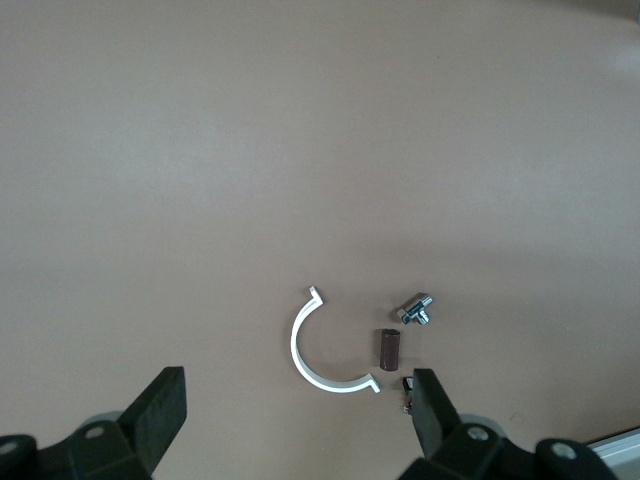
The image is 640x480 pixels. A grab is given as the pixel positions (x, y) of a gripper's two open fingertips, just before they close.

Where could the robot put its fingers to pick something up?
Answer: [[374, 348], [403, 349]]

